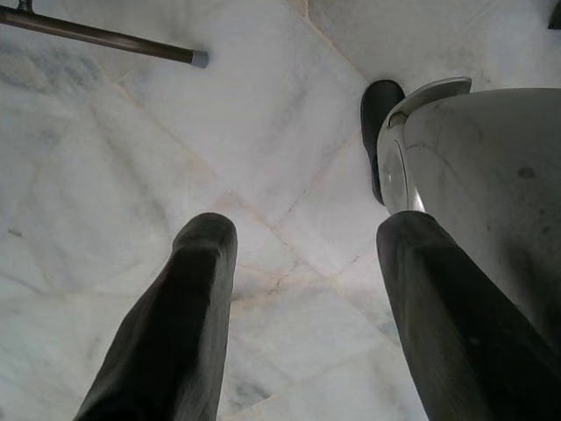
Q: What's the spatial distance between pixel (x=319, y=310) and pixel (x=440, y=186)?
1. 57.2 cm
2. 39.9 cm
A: 1.
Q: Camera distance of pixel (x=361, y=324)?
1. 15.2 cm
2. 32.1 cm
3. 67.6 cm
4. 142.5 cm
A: 3.
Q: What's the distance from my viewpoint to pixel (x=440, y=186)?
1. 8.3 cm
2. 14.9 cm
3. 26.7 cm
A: 2.
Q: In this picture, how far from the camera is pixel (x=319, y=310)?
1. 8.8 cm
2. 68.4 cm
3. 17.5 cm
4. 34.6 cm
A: 2.
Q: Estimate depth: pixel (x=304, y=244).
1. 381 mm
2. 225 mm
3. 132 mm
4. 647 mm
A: 4.
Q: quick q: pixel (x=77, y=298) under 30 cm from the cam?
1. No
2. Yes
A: 1.
